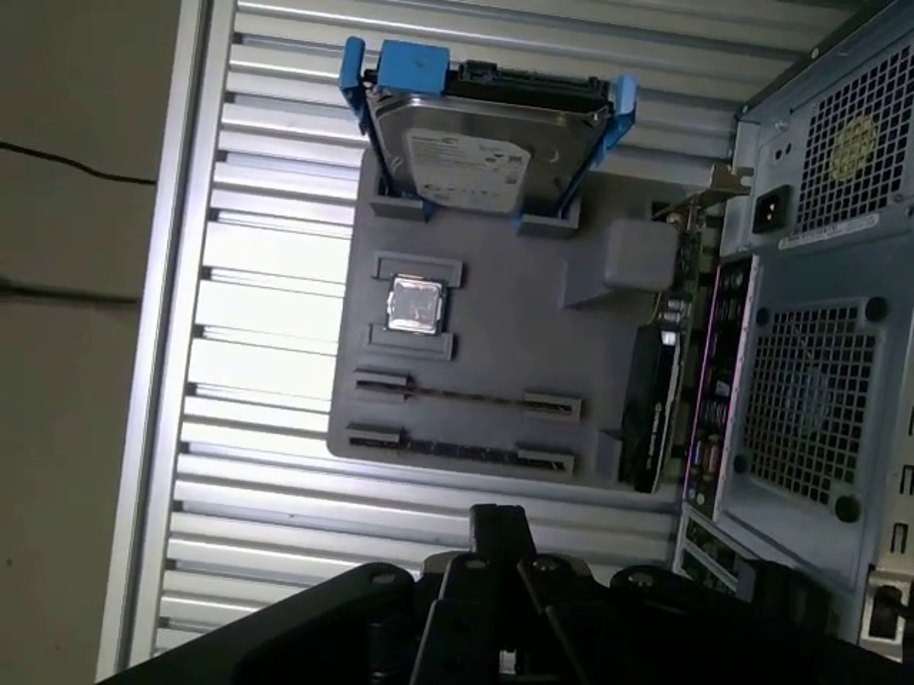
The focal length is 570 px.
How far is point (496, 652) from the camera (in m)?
0.081
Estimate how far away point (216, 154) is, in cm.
37.7
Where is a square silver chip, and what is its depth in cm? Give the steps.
Position in the image: (414, 298)
Opposite edges: (387, 302), (444, 308)
Span in the image = sqrt((444 - 387)**2 + (308 - 302)**2) = 57 px
Actual span ~ 3.6 cm
Distance = focal length * actual span / span in the image = 570 * 3.6 / 57 = 36.0 cm
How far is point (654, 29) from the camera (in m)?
0.378
